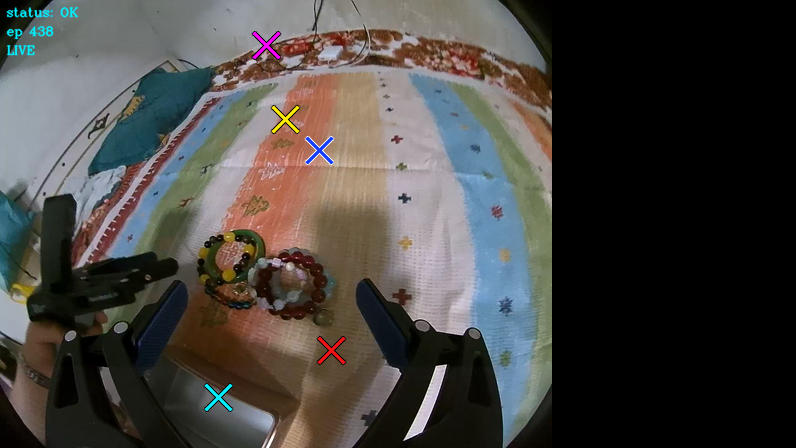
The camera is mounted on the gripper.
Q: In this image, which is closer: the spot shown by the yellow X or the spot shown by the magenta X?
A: spot shown by the yellow X
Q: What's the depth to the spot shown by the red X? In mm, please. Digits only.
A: 162
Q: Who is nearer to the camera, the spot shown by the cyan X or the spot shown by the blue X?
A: spot shown by the cyan X
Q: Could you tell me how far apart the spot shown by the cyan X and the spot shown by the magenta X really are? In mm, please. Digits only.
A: 1168
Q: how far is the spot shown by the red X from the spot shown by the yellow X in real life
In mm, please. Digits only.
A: 406
